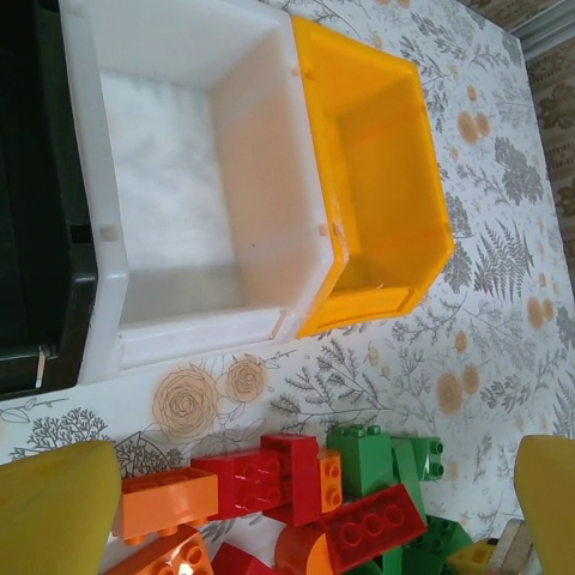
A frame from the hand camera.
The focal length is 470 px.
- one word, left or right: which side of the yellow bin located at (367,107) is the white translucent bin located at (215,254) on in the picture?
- left
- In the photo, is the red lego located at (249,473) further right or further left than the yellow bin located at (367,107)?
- left
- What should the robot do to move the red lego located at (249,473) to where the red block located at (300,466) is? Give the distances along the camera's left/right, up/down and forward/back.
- right 1 in, then up 0 in, then forward 0 in
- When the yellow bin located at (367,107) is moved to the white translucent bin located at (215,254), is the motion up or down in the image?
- down
